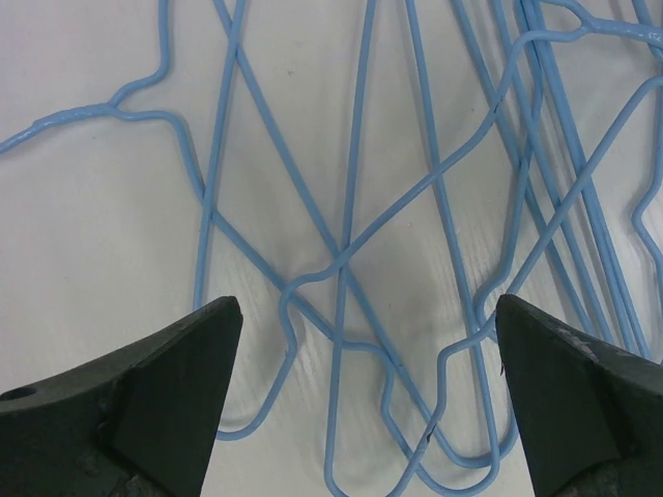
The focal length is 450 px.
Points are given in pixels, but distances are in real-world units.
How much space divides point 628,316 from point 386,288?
111 millimetres

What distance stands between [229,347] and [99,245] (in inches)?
3.97

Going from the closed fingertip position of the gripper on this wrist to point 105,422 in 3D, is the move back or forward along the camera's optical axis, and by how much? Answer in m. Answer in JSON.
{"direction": "back", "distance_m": 0.071}

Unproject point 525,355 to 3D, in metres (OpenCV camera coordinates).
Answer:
(0.053, 0.029, 0.117)

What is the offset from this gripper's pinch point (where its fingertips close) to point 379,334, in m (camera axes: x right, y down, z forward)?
(0.010, 0.019, 0.049)

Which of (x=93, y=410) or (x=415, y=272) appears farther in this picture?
(x=415, y=272)

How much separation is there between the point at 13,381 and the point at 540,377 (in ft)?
0.711

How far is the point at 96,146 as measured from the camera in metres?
0.207

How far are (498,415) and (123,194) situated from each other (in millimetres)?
194

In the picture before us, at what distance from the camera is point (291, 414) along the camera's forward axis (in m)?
0.200

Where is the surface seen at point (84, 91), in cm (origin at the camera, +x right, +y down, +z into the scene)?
(-10.9, -7.0, 20.8)

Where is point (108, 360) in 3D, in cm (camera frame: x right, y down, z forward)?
(-4.6, 2.3, 9.7)

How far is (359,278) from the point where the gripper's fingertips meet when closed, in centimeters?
5.1

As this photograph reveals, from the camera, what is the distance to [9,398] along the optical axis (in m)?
0.080

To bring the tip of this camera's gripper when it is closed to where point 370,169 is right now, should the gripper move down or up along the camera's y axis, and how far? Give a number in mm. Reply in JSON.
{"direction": "up", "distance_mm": 54}

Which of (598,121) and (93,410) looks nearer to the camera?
(93,410)

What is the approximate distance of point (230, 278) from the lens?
7.98 inches

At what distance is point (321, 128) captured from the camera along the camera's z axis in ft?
0.661

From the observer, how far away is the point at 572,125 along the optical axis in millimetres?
193

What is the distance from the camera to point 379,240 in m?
0.199

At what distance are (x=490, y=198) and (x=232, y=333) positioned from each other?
12.5 centimetres

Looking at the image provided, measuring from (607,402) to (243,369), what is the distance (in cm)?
15.6

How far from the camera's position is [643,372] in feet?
0.258

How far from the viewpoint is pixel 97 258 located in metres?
0.206

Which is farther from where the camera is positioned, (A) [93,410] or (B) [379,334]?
(B) [379,334]
